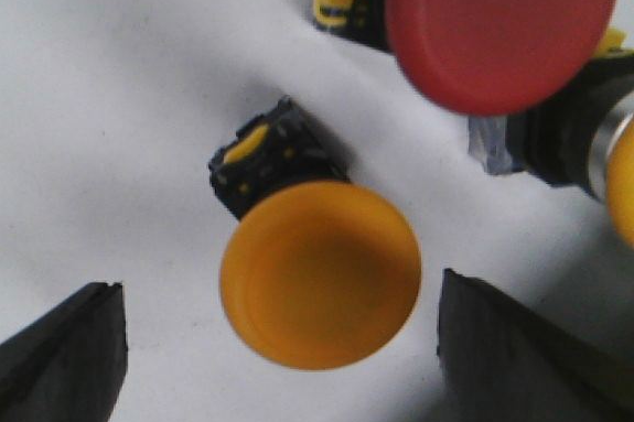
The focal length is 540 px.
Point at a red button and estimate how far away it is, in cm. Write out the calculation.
Location: (493, 29)
Endpoints: (387, 33), (602, 33)
Size in pixels = 602 − 387 = 215 px
True size ≈ 3.7 cm
Depth = focal length × true size / size in pixels = 540 × 3.7 / 215 = 9.3 cm
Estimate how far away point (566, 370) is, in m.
0.079
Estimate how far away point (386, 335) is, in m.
0.106
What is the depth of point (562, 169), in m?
0.134
